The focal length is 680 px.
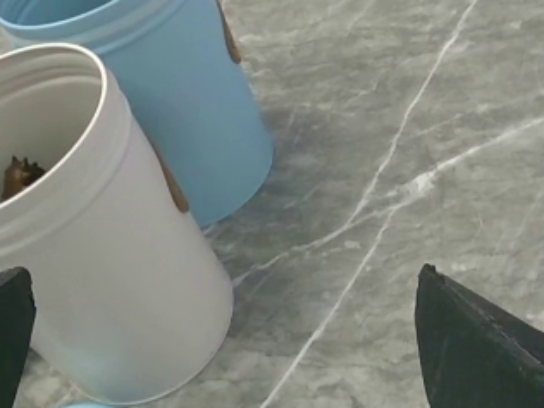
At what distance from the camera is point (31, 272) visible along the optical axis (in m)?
0.263

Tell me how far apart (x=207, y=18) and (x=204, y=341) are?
0.545ft

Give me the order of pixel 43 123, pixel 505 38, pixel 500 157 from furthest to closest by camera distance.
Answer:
1. pixel 505 38
2. pixel 500 157
3. pixel 43 123

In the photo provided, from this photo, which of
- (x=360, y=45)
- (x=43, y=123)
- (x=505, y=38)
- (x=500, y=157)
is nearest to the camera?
(x=43, y=123)

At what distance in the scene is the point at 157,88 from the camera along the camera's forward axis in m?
0.341

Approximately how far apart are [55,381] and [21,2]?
0.208m

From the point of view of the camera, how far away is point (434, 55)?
1.492ft

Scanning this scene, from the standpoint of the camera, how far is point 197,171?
38.5 centimetres

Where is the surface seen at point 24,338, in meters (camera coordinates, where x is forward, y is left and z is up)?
(0.141, 0.053, -0.028)

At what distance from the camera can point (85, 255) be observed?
0.880 ft

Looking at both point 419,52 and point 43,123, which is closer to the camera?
point 43,123

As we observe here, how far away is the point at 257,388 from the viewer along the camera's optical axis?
335 mm

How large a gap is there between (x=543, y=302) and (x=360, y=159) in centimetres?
13.8

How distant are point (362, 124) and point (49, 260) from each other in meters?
0.235

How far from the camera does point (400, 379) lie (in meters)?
0.318

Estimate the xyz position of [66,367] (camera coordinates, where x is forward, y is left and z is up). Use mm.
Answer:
(326, 101, -80)

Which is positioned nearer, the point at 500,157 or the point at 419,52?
the point at 500,157

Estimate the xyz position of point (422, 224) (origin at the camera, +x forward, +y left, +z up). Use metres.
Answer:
(0.370, -0.081, -0.011)

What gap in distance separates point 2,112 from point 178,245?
107 millimetres

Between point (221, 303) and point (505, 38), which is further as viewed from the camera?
point (505, 38)

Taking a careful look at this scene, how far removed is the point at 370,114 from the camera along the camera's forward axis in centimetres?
43.5

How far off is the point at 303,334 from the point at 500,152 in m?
0.153

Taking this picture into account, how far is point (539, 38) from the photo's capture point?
0.436 meters
